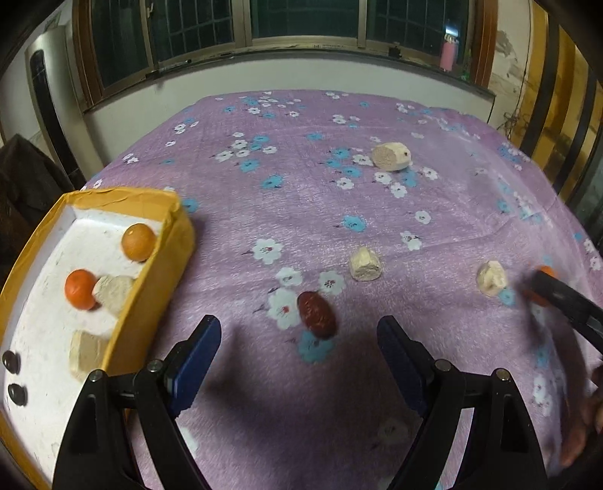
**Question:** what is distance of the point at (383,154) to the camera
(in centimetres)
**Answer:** It's 22.1 cm away.

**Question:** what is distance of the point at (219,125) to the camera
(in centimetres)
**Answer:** It's 32.6 cm away.

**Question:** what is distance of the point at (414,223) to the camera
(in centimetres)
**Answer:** It's 18.3 cm away.

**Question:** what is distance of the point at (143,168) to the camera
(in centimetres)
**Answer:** It's 25.6 cm away.

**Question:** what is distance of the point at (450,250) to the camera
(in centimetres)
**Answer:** It's 16.5 cm away.

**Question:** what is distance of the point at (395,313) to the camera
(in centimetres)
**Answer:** It's 13.6 cm away.

